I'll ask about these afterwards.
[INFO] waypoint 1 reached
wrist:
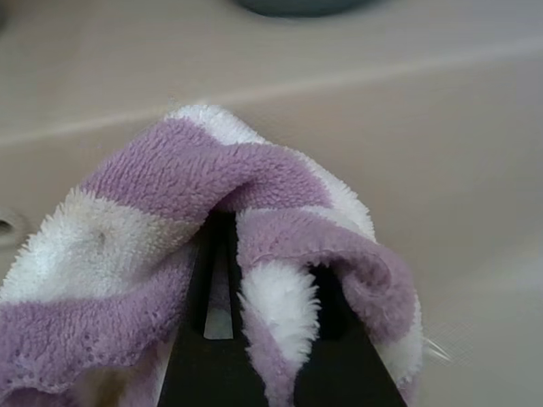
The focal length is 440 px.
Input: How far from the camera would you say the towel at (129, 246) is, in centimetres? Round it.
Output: 11 centimeters
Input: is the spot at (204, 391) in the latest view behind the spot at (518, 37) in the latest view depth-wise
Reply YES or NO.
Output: NO
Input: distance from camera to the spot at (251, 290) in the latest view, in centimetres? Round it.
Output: 9 centimeters
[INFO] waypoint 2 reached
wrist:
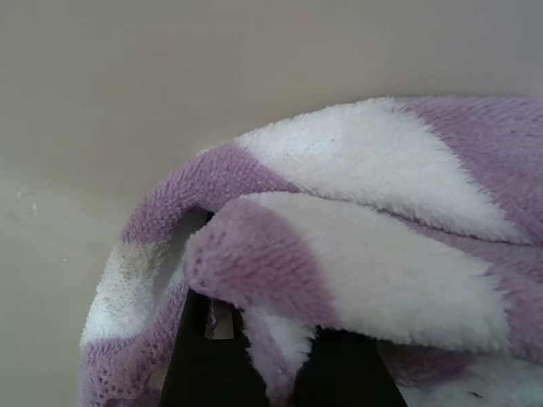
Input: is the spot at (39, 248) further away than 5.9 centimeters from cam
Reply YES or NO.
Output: YES
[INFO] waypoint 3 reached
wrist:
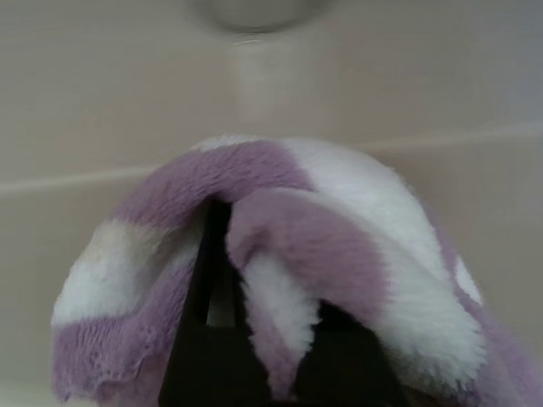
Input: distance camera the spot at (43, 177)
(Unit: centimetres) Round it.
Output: 15 centimeters
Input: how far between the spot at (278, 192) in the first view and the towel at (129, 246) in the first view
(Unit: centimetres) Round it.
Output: 4 centimeters
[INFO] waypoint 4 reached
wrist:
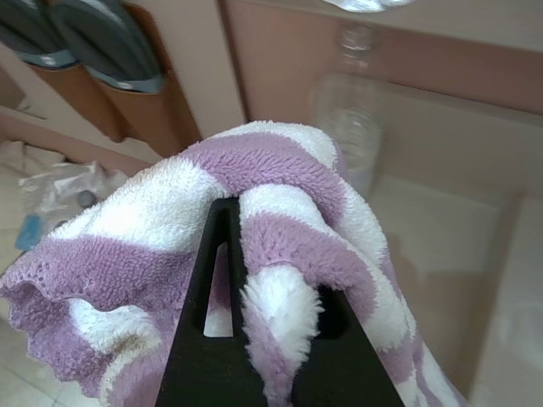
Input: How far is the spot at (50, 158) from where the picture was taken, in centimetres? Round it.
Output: 108 centimeters
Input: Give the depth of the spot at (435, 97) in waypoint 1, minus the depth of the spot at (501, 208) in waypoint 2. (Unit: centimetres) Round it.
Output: 5 centimeters
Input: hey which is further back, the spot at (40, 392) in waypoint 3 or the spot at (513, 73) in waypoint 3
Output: the spot at (40, 392) in waypoint 3
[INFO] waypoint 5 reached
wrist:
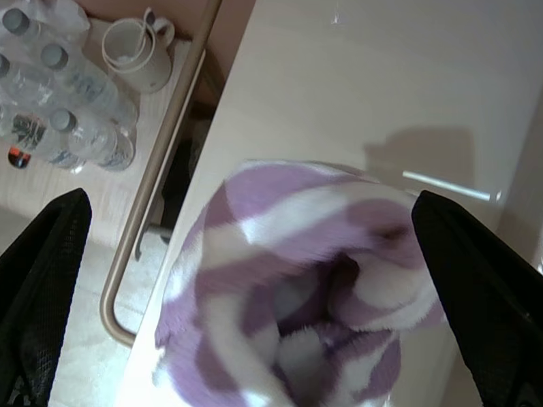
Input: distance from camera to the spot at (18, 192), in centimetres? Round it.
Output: 79 centimeters
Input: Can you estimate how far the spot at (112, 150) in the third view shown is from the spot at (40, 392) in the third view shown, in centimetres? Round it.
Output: 12 centimeters
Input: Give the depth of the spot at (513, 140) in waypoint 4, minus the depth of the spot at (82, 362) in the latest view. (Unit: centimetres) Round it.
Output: -73 centimeters
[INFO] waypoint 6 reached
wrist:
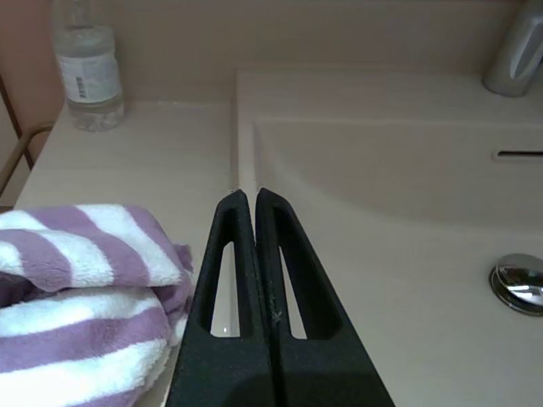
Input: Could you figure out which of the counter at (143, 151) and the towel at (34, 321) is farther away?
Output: the counter
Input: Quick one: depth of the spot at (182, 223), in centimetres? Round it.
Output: 42 centimeters
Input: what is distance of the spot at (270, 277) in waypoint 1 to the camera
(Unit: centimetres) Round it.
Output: 9 centimeters
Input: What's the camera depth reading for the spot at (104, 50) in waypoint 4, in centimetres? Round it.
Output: 46 centimeters
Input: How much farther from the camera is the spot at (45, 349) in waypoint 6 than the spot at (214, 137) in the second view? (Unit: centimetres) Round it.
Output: 12 centimeters
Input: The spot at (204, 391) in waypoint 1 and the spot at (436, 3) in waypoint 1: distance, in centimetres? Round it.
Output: 15 centimeters
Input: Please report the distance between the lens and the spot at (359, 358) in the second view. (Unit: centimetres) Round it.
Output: 8 centimeters
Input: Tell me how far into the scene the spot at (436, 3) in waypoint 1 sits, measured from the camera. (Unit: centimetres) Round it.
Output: 17 centimeters
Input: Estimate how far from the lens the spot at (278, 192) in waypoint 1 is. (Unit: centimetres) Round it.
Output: 11 centimeters
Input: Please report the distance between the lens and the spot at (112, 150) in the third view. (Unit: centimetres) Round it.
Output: 16 centimeters
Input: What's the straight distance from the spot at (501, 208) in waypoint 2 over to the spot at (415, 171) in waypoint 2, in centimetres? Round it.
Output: 2 centimeters
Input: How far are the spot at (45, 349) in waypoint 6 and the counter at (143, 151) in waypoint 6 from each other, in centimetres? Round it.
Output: 31 centimeters
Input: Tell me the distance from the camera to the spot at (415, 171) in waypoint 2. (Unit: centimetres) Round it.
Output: 10 centimeters
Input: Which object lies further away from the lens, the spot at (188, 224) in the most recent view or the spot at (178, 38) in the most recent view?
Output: the spot at (178, 38) in the most recent view
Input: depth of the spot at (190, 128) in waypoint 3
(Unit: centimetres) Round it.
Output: 17 centimeters
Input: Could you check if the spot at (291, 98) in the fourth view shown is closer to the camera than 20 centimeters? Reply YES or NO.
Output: NO
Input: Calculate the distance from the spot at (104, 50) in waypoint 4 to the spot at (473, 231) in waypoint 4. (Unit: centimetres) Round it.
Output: 44 centimeters
